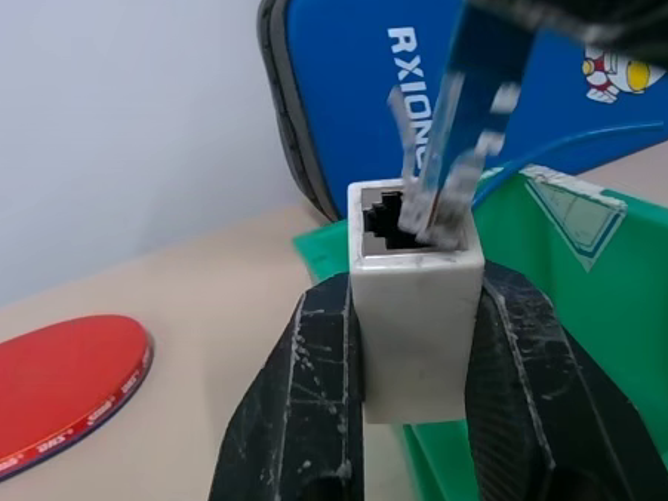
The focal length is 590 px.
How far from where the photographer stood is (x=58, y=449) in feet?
1.019

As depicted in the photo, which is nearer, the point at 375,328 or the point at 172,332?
the point at 375,328

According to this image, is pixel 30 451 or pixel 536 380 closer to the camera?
pixel 536 380

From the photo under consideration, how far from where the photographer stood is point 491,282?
79 mm

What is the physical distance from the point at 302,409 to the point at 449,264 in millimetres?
27

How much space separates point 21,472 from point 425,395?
0.294 m

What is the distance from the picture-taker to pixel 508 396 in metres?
0.063

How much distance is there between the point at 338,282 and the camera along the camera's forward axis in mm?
84

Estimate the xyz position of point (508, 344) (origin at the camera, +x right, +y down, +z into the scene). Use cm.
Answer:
(2.0, 1.1, 6.8)

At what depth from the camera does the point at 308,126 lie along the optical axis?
38.7 cm

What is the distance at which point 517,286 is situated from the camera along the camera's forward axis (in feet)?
0.255

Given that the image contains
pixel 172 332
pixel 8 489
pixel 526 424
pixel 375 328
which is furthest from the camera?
pixel 172 332

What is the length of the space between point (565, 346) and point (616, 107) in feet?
1.436

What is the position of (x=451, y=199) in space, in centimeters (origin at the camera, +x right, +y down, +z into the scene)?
(1.4, -0.6, 7.1)

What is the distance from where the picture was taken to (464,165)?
0.221 ft

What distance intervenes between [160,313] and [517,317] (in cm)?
41.6

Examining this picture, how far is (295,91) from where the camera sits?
0.384 m

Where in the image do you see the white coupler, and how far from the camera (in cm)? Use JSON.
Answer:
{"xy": [413, 304], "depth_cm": 7.8}
